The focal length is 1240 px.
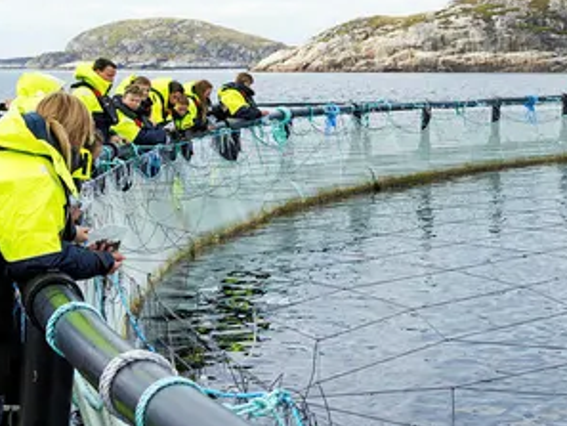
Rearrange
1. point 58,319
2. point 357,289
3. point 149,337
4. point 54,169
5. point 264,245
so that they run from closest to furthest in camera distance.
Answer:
point 58,319, point 54,169, point 149,337, point 357,289, point 264,245

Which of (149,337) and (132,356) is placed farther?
(149,337)

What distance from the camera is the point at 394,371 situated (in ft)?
30.7

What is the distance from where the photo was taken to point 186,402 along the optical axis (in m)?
2.25

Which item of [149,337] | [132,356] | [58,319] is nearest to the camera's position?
[132,356]

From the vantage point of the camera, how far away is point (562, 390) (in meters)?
8.79

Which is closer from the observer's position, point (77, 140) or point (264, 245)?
point (77, 140)

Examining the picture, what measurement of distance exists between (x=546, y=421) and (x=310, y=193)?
11.0 meters

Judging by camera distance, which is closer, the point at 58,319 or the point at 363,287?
the point at 58,319

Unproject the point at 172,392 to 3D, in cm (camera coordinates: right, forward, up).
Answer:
(-21, 232, -33)

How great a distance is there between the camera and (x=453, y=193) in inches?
797

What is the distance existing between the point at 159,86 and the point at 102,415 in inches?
428

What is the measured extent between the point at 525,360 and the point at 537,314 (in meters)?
1.58

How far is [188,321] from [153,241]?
1316 mm

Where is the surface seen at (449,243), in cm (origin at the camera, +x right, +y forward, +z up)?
(202, 1513, -37)

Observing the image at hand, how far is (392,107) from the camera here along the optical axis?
2163cm

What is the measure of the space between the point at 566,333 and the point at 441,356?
4.28 feet

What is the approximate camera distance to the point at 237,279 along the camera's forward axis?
13044 millimetres

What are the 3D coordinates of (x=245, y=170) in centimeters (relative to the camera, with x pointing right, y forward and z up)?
(-51, 1647, 56)

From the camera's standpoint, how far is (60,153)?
4.38 meters

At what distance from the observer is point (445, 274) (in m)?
13.1

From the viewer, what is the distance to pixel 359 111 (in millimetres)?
21120

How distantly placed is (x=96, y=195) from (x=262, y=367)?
6.05ft
